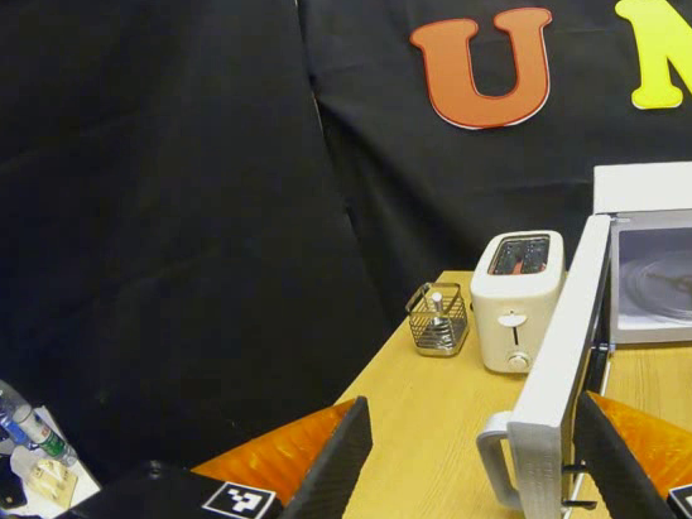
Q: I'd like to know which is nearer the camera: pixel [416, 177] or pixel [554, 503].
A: pixel [554, 503]
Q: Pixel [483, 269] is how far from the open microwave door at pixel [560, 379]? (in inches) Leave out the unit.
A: 13
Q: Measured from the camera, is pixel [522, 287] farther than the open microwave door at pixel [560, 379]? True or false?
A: True
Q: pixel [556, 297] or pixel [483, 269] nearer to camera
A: pixel [556, 297]
